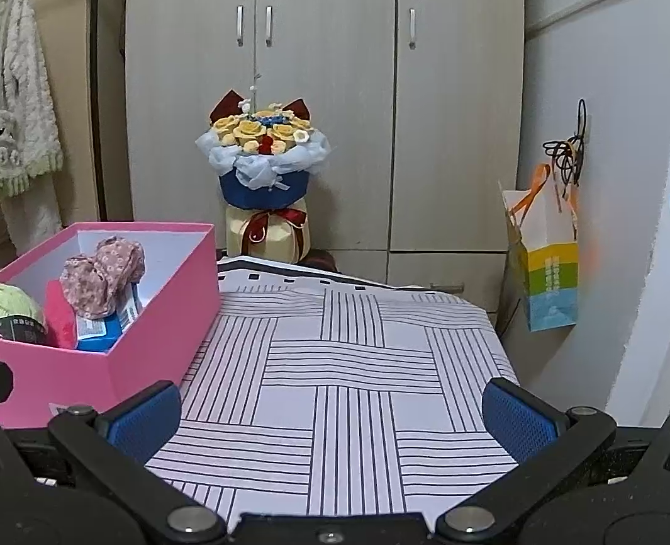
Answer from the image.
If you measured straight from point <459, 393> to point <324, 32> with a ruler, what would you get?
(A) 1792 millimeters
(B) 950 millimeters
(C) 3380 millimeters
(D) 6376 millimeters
(B) 950 millimeters
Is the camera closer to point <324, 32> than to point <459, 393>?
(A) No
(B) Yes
(A) No
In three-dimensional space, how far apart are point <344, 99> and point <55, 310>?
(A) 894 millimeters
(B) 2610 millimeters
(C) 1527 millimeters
(A) 894 millimeters
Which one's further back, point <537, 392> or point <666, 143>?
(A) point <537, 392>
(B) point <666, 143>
(A) point <537, 392>
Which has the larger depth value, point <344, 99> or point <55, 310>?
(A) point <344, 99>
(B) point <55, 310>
(A) point <344, 99>
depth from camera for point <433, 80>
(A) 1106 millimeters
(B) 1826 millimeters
(A) 1106 millimeters
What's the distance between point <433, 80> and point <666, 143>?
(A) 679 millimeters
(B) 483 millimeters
(A) 679 millimeters
